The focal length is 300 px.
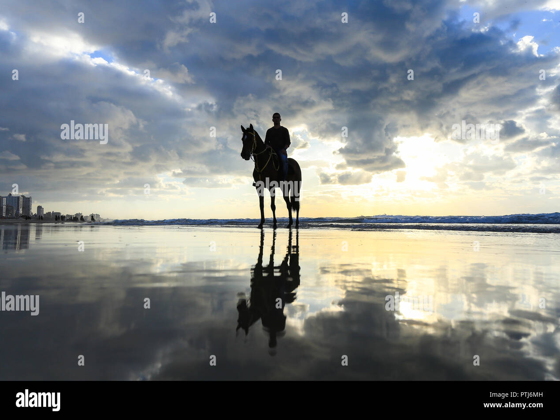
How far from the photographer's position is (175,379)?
1.13m

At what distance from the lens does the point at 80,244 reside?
240 inches

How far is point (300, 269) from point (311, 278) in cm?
49

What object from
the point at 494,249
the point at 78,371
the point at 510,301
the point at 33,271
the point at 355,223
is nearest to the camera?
the point at 78,371

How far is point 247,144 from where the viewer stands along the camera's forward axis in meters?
10.5

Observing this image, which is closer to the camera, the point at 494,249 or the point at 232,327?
the point at 232,327

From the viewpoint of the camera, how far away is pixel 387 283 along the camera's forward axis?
109 inches

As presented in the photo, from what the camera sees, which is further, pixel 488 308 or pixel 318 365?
pixel 488 308

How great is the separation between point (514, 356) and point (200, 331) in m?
1.49

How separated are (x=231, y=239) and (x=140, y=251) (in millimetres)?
3135

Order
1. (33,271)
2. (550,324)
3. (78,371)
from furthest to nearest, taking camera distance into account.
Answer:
(33,271), (550,324), (78,371)

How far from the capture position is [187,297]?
219 centimetres

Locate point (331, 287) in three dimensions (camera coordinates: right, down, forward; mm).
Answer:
(448, 671, 2561)

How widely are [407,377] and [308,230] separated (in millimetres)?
11917

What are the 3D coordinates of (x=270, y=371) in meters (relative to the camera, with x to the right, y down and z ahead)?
(-0.04, 0.64, 1.17)

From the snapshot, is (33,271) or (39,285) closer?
(39,285)

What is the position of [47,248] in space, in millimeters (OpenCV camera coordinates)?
(-4301, 705, 5471)

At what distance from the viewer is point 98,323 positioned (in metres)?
1.66

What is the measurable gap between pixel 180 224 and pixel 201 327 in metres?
29.7

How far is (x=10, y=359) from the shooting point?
1234 millimetres

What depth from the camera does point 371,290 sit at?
248cm

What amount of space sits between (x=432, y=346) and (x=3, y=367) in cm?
184

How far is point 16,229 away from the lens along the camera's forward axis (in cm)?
1350
